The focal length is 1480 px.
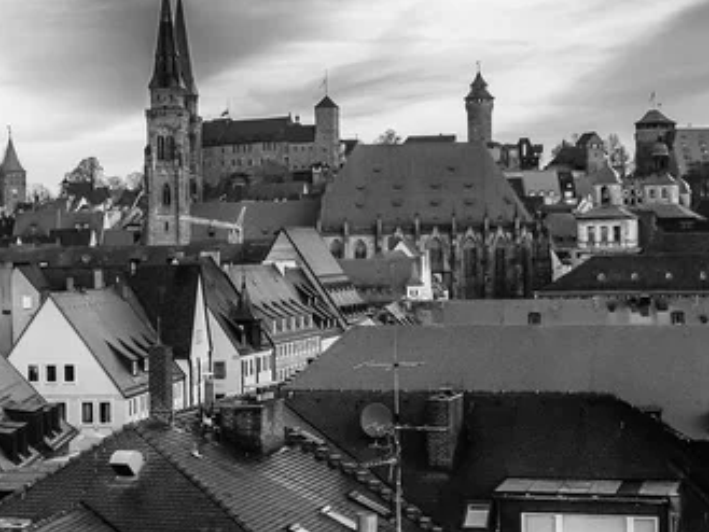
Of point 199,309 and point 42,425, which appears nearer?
point 42,425

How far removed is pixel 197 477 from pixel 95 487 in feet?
6.04

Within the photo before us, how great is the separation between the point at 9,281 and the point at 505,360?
35544 millimetres

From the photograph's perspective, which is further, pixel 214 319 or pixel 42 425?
pixel 214 319

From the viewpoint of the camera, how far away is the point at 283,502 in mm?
27693

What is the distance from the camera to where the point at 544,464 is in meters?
33.9

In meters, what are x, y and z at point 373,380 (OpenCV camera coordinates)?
(0.58, 3.43, 44.50)

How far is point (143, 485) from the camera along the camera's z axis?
26268 mm

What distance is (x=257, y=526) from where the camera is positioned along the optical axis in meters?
25.5

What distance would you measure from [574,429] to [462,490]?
9.86 ft

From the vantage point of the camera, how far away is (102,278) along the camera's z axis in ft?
254

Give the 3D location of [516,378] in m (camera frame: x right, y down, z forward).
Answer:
(5.00, 3.48, 46.21)

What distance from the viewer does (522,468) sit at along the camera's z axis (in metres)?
33.9

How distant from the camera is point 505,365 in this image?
153 feet

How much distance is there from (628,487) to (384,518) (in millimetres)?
5558

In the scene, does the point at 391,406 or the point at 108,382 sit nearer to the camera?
the point at 391,406

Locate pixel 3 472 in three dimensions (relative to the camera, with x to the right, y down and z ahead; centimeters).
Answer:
(-1019, 601, 4256)

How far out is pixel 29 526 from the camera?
23.8 meters

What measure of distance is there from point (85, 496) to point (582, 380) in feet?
75.3

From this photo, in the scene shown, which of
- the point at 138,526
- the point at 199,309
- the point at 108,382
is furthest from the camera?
the point at 199,309

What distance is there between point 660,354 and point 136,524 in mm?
24451

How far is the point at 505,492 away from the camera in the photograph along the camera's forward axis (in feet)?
104

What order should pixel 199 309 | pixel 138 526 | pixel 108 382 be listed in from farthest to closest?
pixel 199 309, pixel 108 382, pixel 138 526
